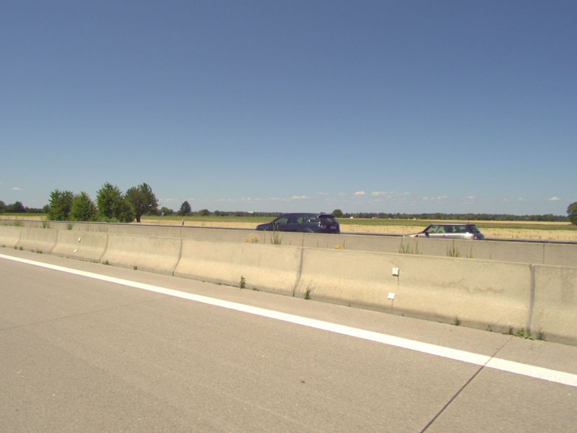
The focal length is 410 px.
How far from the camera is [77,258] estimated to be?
12.3 metres

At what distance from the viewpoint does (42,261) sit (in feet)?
39.7

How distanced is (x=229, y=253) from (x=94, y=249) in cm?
575

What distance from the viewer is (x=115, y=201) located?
190 feet

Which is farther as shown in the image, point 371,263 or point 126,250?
point 126,250

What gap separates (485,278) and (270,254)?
367 cm

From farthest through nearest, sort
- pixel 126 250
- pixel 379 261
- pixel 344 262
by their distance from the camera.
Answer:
pixel 126 250 → pixel 344 262 → pixel 379 261

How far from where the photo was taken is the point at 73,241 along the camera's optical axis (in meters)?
13.0

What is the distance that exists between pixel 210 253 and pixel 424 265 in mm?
4609

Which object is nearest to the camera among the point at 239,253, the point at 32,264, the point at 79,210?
the point at 239,253

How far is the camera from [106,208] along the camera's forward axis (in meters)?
57.6

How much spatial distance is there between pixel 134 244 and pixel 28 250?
22.8 feet

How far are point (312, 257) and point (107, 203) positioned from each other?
5761cm

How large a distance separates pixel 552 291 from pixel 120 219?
59463mm

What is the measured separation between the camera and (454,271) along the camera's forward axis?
5592 mm

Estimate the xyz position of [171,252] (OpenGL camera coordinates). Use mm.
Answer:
(-2728, -810, -9550)

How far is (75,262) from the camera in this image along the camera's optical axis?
39.8ft

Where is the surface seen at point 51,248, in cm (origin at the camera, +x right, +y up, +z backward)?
(-801, -106, -1379)

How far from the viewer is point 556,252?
677 cm

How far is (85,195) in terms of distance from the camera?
211 ft

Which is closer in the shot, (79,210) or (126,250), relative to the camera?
(126,250)

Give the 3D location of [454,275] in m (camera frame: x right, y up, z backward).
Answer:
(2.21, -0.76, -5.57)

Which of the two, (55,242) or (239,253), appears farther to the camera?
(55,242)
